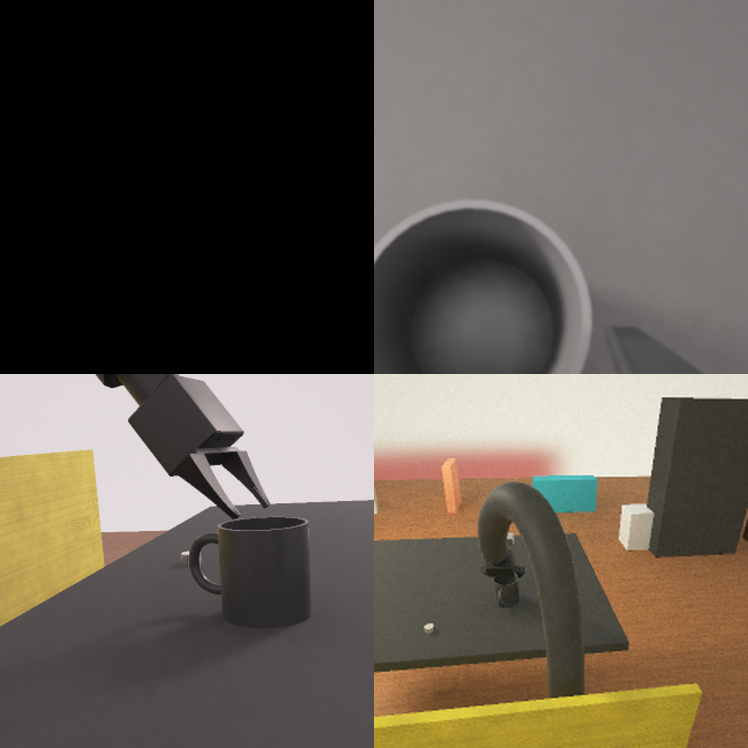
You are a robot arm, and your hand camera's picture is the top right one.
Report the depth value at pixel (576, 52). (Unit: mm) Roughly 270 millimetres
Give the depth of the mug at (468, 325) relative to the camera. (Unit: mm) Roughly 189 millimetres
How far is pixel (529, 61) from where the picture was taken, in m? Roughly 0.263 metres
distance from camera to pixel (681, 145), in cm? Roughly 25.3 centimetres
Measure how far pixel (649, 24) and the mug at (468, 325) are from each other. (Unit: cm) Roughly 22.4 centimetres
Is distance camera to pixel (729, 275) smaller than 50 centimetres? Yes
